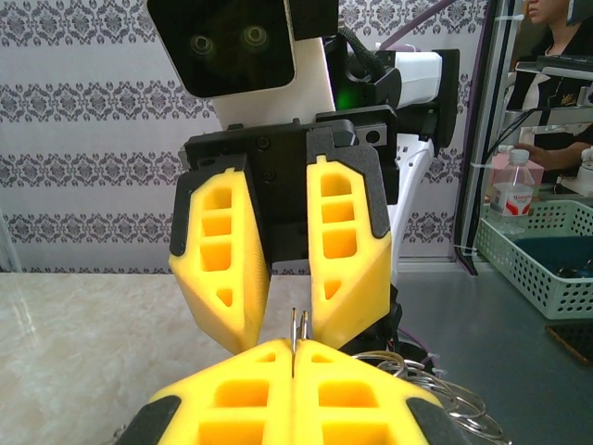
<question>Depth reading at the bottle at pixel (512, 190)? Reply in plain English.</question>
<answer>Maybe 70cm.</answer>
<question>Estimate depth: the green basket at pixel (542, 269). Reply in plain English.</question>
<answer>57cm, roughly.</answer>
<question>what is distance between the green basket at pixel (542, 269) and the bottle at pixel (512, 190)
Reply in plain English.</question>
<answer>They're about 19cm apart.</answer>
